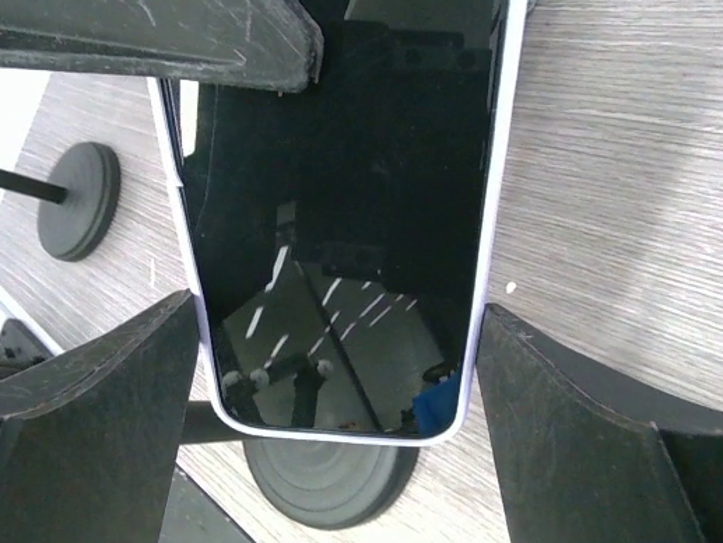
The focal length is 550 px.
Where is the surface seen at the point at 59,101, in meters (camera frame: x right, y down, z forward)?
(-0.323, -0.181, 0.564)

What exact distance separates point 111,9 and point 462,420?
0.125m

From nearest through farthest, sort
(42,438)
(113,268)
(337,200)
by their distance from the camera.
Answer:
(42,438) → (337,200) → (113,268)

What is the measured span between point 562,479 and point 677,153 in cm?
19.5

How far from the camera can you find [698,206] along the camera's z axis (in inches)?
8.91

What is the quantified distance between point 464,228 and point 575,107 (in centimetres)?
17.4

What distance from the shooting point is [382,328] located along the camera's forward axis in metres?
0.138

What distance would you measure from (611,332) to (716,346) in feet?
0.123

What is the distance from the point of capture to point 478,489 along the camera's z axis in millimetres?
254

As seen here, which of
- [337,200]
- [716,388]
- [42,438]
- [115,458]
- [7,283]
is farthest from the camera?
[7,283]

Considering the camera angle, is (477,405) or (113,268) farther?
(113,268)

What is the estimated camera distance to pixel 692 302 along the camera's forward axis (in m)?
0.222

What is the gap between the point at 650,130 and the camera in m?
0.241

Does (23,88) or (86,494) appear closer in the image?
(86,494)

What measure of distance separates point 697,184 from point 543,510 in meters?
0.185

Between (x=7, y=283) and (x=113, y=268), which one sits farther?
(x=7, y=283)

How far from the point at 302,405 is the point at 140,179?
0.362 meters

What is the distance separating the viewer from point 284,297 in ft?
0.450

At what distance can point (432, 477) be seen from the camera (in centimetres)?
26.7

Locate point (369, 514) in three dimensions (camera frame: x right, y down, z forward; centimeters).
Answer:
(0.4, 11.8, 27.0)

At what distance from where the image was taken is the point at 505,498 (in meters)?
0.123

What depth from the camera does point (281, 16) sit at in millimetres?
95

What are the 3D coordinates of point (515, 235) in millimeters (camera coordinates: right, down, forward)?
(74, -17, 266)
